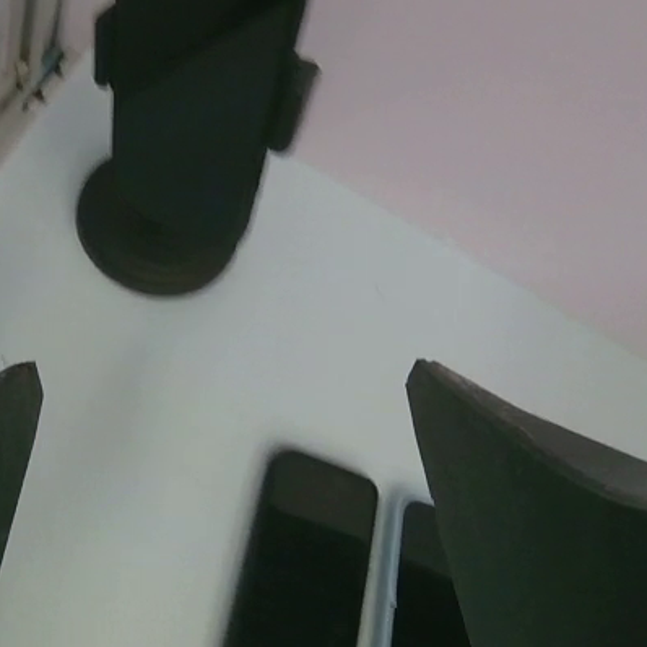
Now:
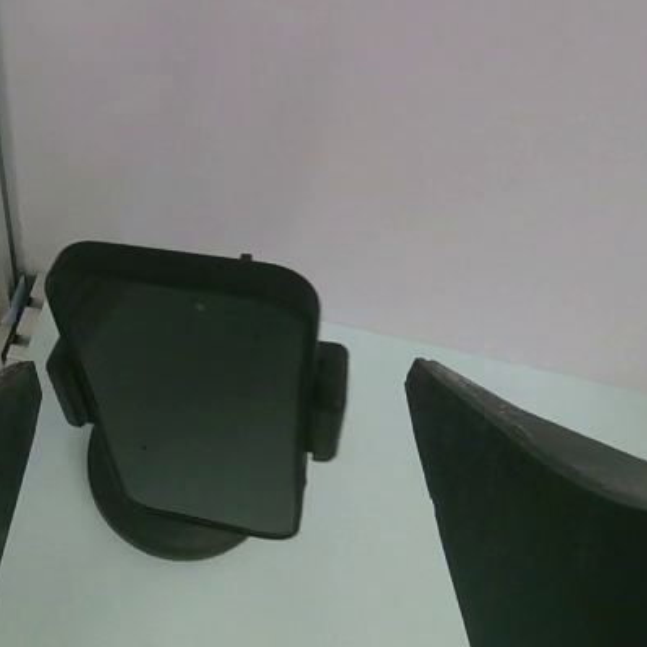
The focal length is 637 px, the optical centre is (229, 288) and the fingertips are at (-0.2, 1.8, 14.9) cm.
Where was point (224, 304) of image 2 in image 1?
out of view
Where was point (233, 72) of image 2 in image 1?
out of view
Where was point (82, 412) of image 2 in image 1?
[107, 68]
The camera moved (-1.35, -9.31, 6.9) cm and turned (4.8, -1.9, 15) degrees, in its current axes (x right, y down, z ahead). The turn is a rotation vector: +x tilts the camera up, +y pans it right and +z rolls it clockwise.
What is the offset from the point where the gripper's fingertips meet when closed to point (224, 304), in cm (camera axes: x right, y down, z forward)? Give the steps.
In image 1: out of view, so can't triangulate
Depth by eye ~ 15.6 cm
Right of the camera = (x - centre x) * depth / focal length = (224 - 229) * 15.6 / 637 = -0.1 cm
Down from the camera = (y - centre y) * depth / focal length = (304 - 288) * 15.6 / 637 = 0.4 cm
From the fingertips = (right, down, depth) - fingertips = (-0.1, 0.4, 15.6) - (-0.2, 1.8, 14.9) = (0.1, -1.4, 0.7) cm
Would closing now pinch that exact spot? maybe
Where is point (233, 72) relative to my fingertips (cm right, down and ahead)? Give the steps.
In image 1: out of view, so can't triangulate
Depth by eye ~ 28.2 cm
Right of the camera = (x - centre x) * depth / focal length = (233 - 229) * 28.2 / 637 = 0.2 cm
Down from the camera = (y - centre y) * depth / focal length = (72 - 288) * 28.2 / 637 = -9.6 cm
From the fingertips = (right, down, depth) - fingertips = (0.2, -9.6, 28.2) - (-0.2, 1.8, 14.9) = (0.4, -11.4, 13.3) cm
Would closing now pinch that exact spot? no
